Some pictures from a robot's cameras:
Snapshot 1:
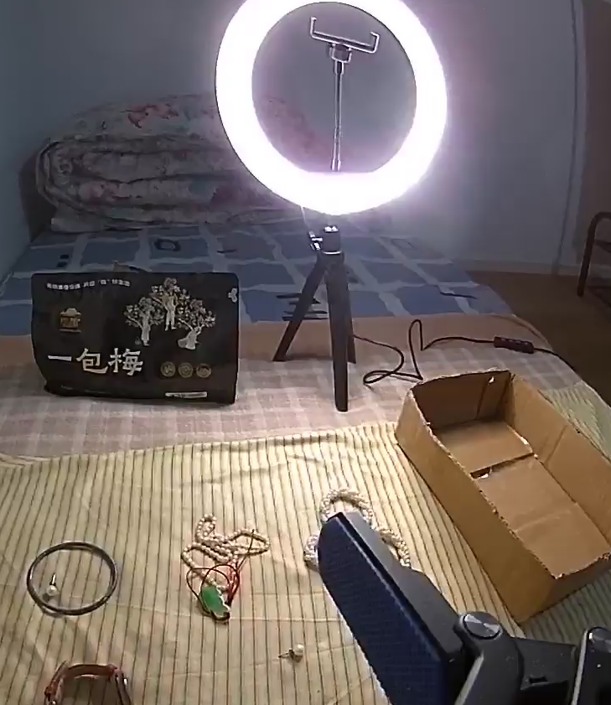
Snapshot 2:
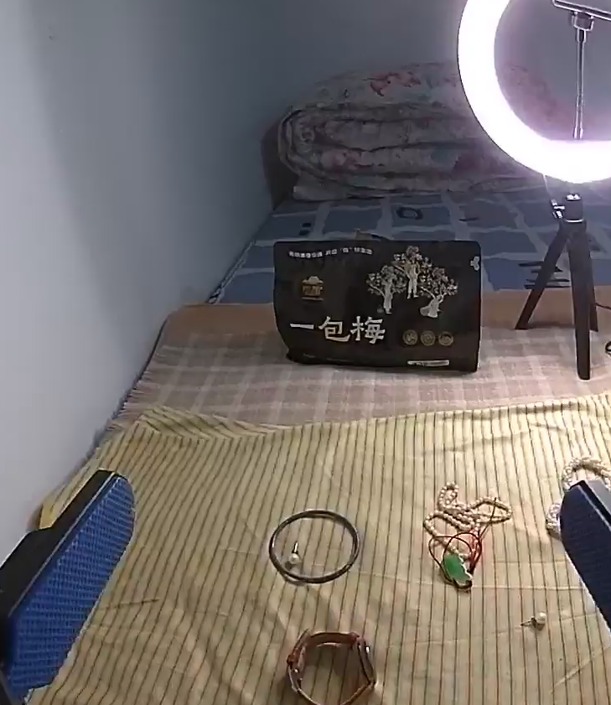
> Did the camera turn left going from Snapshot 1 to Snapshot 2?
Yes.
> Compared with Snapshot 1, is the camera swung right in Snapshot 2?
No.
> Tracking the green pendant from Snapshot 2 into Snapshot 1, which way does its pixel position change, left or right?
Left.
